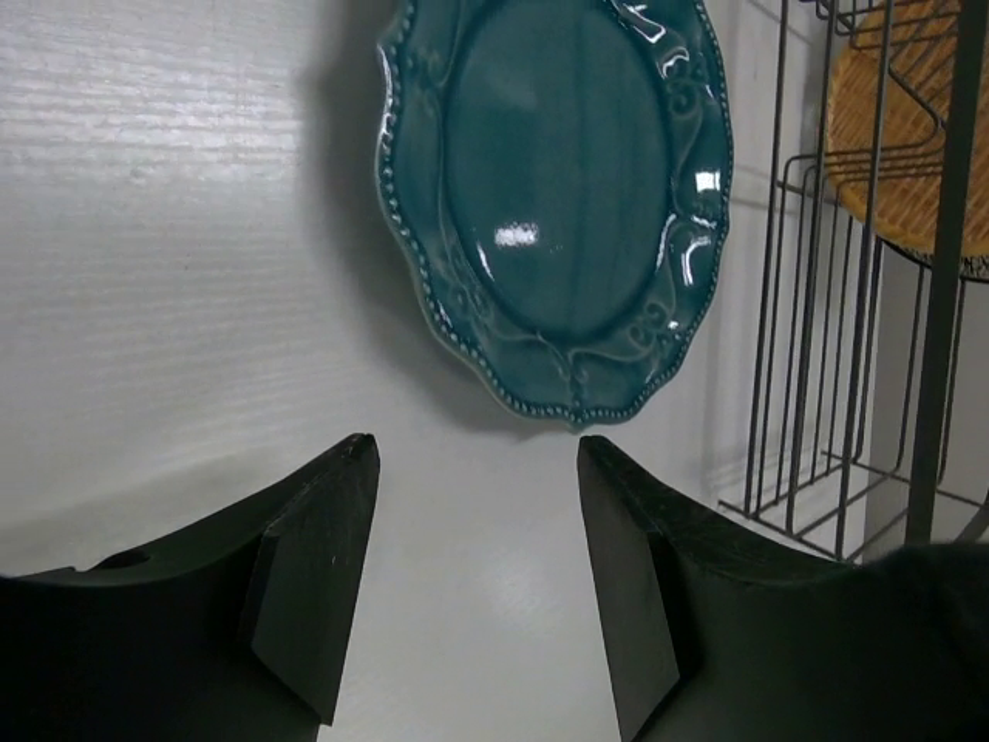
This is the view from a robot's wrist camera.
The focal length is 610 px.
What's the lateral misalignment of the orange plate at (910, 124) relative to the jaws?
(A) left: 0.261 m
(B) right: 0.261 m
Answer: (B) right: 0.261 m
Give me the fingertip distance to the scalloped dark teal plate at (580, 200).
(A) 0.135 m
(B) 0.063 m
(C) 0.092 m
Answer: (A) 0.135 m
